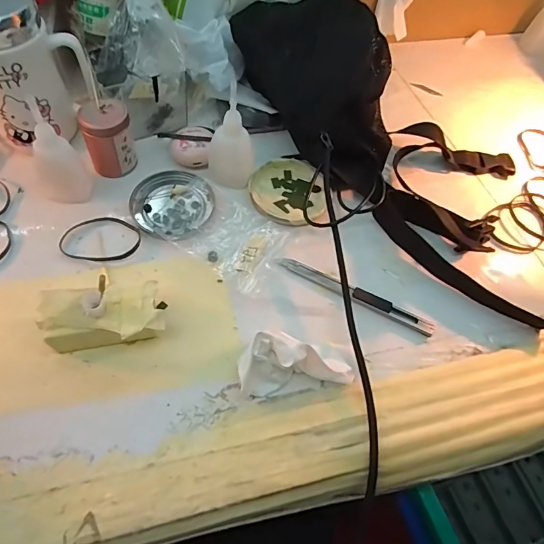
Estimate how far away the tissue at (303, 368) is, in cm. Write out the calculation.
Edge pixels: (238, 371), (352, 354)
Real size across the line of sight ≈ 8.3 cm
Apparent size = √((352 - 238)² + (371 - 354)²) = 115 px
Focal length ≈ 400 px
Distance from the camera = focal length × real size / apparent size = 400 × 8.3 / 115 = 28.9 cm
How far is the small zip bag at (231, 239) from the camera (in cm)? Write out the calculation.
Edge pixels: (179, 239), (255, 292)
Real size across the line of sight ≈ 8.4 cm
Apparent size = √((255 - 179)² + (292 - 239)²) = 93 px
Distance from the camera = focal length × real size / apparent size = 400 × 8.4 / 93 = 36.1 cm
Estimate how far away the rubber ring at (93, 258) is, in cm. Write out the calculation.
Edge pixels: (59, 239), (141, 239)
Real size across the line of sight ≈ 7.4 cm
Apparent size = 141 - 59 = 82 px
Distance from the camera = focal length × real size / apparent size = 400 × 7.4 / 82 = 36.1 cm
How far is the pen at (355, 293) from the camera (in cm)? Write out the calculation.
Edge pixels: (281, 259), (433, 331)
Real size across the line of sight ≈ 14.3 cm
Apparent size = √((433 - 281)² + (331 - 259)²) = 168 px
Distance from the camera = focal length × real size / apparent size = 400 × 14.3 / 168 = 34.0 cm
